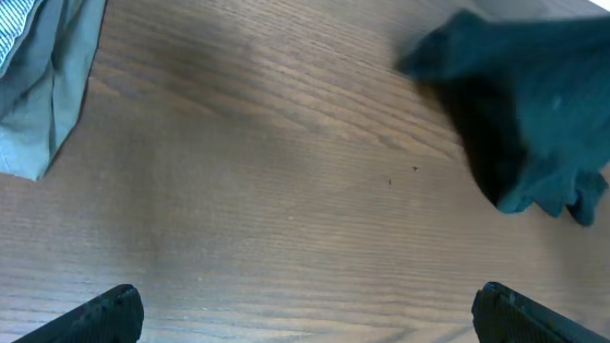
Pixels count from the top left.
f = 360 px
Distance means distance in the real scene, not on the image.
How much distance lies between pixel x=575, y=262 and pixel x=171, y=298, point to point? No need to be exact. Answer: 20 inches
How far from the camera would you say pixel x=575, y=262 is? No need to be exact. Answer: 18 inches
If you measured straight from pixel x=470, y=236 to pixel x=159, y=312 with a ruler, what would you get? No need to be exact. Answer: 13 inches
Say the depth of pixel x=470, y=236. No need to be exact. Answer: 16 inches
